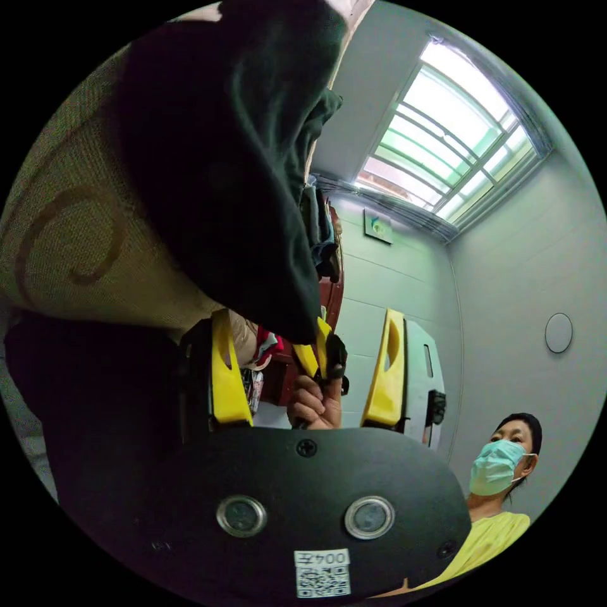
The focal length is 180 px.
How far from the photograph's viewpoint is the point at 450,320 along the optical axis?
7.445 feet

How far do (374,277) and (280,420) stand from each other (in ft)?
6.435

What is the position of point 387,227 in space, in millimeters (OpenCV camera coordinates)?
(1281, -1296, 2497)

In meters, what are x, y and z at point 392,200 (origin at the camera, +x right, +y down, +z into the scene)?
(1.345, -1.716, 2.306)

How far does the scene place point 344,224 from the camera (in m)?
2.352

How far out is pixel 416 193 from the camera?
233.7 cm

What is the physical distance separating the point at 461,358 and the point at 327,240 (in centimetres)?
281.1

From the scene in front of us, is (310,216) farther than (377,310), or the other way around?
(377,310)

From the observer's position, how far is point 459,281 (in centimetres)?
241.9

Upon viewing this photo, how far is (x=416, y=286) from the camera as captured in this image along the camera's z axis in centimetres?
229.2

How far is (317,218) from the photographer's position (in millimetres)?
966

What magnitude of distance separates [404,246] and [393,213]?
61.4cm

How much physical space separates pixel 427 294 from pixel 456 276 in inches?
39.27

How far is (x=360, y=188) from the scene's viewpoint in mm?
2283

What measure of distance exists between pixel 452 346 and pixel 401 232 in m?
1.988

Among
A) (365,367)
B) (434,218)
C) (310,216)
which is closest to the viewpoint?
(310,216)

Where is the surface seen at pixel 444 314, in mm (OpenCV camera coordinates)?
(2117, 71, 2270)

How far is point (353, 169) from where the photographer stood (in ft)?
6.718

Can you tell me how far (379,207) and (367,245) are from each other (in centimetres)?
83.8

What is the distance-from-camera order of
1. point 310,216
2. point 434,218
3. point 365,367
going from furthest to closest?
point 434,218 > point 365,367 > point 310,216

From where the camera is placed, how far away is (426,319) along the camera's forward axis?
216.4 cm

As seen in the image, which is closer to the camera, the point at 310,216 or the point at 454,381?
the point at 310,216

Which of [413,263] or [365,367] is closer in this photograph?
[365,367]
